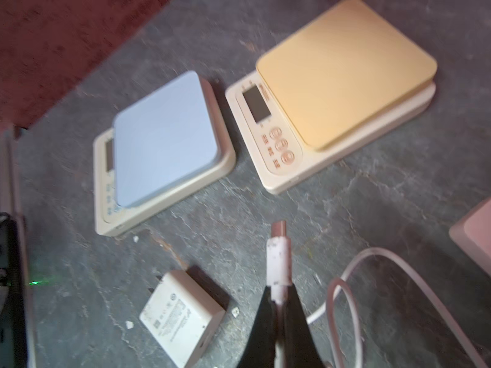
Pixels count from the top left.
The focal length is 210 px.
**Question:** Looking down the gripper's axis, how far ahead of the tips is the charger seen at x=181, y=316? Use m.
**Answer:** 0.043

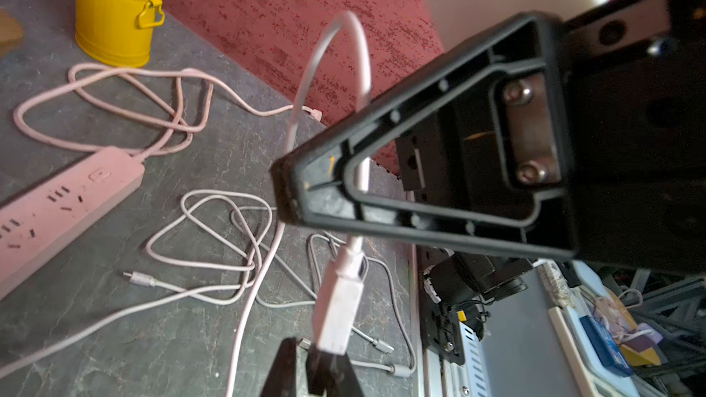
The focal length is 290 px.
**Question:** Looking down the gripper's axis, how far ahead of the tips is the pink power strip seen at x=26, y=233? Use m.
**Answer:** 0.121

